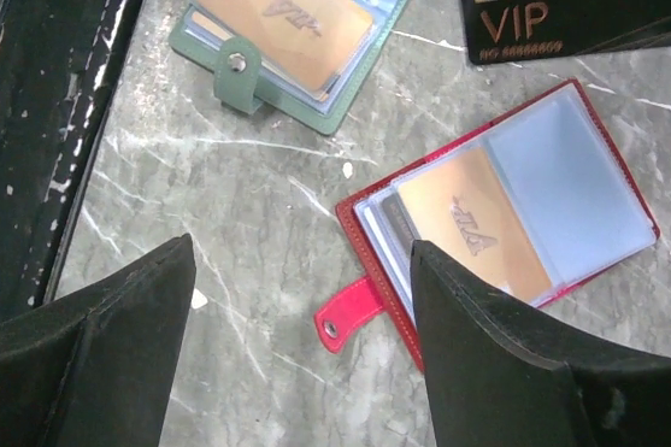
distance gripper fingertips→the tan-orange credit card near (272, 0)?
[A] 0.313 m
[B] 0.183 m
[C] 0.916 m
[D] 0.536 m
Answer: B
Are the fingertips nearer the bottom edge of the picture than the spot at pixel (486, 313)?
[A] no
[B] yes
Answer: A
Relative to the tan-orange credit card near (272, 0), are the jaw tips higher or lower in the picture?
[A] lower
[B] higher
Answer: A
